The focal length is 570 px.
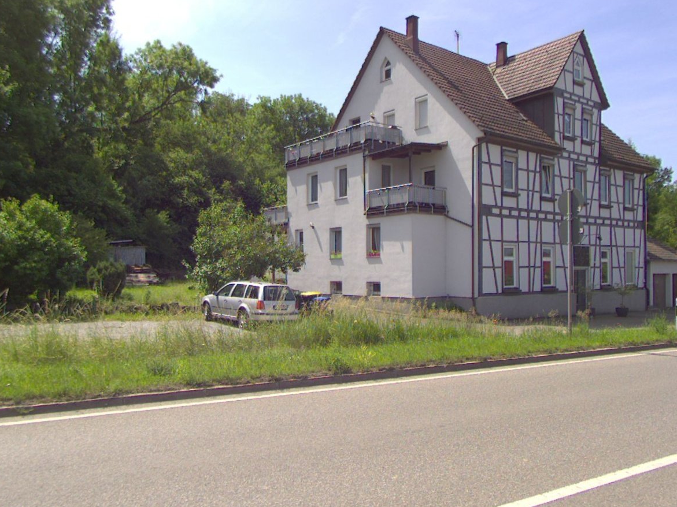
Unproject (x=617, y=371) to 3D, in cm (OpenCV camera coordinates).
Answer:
(425, 176, 917)

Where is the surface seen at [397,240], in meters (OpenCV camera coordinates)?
(2.61, -0.56, 26.24)

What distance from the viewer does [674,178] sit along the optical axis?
6684 centimetres

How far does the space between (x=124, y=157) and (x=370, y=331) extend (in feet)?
153

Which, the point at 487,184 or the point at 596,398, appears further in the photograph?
the point at 487,184

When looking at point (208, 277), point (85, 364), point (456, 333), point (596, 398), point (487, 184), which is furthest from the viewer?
point (487, 184)

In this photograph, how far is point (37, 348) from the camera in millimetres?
7780

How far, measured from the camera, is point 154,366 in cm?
710

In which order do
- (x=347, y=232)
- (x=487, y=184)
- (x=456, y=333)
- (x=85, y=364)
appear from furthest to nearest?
(x=347, y=232) → (x=487, y=184) → (x=456, y=333) → (x=85, y=364)

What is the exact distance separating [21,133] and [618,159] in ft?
113

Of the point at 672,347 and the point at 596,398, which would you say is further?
the point at 672,347

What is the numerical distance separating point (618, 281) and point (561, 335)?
25.5m

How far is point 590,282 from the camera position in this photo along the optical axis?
107 feet

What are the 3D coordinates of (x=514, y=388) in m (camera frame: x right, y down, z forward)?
(2.28, 1.71, 7.67)

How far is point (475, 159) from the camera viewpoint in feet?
86.3

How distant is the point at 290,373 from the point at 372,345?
2.38m

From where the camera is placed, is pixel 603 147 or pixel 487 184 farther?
pixel 603 147

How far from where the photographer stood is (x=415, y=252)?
2609 centimetres

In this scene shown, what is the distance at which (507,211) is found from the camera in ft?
90.7

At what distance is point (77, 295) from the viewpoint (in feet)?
63.1

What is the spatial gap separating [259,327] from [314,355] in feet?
5.82

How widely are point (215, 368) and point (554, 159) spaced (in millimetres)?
27233

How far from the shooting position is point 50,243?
17984mm
